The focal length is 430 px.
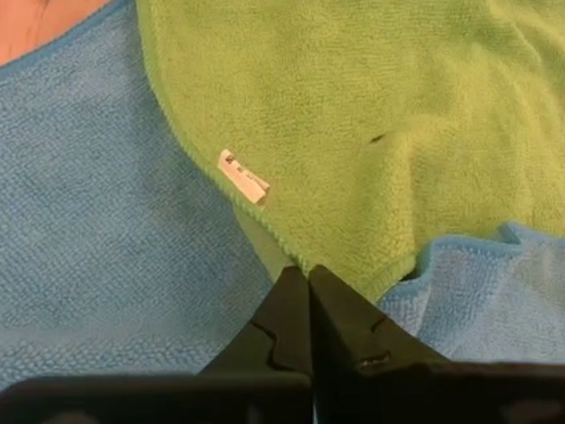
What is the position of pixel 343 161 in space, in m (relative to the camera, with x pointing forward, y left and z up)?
(0.189, -0.026, 0.022)

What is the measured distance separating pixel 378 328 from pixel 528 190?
0.604 ft

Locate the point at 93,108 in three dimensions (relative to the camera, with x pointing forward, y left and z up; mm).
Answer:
(162, 73, 40)

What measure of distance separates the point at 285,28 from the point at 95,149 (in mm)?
103

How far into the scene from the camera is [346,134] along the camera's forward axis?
0.193 m

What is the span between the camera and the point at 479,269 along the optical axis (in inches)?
7.27

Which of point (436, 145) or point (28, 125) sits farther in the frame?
point (436, 145)

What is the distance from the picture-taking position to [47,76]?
0.159 metres

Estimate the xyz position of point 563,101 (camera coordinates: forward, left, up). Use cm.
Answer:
(25.2, -15.8, 6.2)

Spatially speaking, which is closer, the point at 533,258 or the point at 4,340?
the point at 4,340

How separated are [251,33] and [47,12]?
0.086 m

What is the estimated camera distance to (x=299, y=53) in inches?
7.76

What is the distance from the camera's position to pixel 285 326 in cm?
7.3

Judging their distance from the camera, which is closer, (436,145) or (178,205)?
(178,205)

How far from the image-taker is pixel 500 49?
242 millimetres

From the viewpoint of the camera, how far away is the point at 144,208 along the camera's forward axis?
15.8cm

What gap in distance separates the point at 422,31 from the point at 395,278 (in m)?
0.134

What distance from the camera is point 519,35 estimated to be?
24.3 cm

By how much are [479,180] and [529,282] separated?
5.3cm

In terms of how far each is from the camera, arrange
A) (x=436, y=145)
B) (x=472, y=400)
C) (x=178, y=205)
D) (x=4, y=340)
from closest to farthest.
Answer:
1. (x=472, y=400)
2. (x=4, y=340)
3. (x=178, y=205)
4. (x=436, y=145)

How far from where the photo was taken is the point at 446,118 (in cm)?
21.3

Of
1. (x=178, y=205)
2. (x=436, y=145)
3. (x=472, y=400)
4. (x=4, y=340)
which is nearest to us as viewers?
(x=472, y=400)

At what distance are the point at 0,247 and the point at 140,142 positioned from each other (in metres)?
0.061
